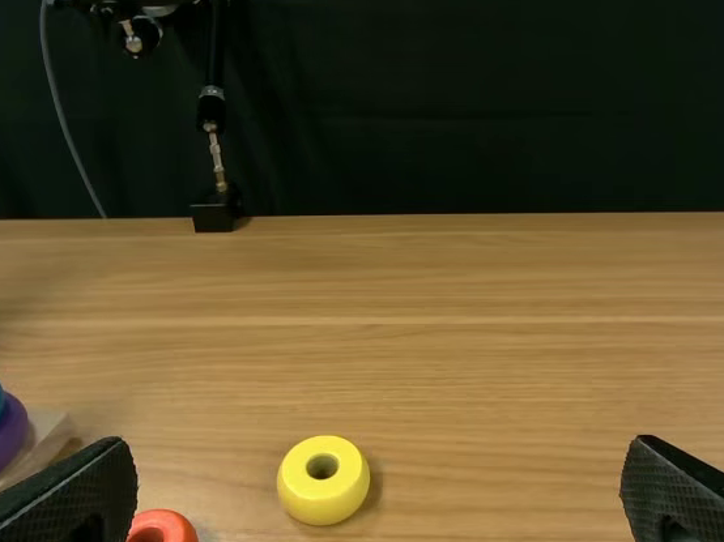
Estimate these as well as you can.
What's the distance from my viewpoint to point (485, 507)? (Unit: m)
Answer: 0.263 meters.
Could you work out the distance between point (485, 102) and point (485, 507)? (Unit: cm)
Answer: Close to 53.9 centimeters.
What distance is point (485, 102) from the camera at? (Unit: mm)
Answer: It's about 664 millimeters away.
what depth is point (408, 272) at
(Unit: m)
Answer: 0.495 meters.
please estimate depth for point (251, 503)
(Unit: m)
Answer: Roughly 0.273 meters from the viewpoint.
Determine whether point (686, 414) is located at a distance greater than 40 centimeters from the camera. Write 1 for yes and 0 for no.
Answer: 0
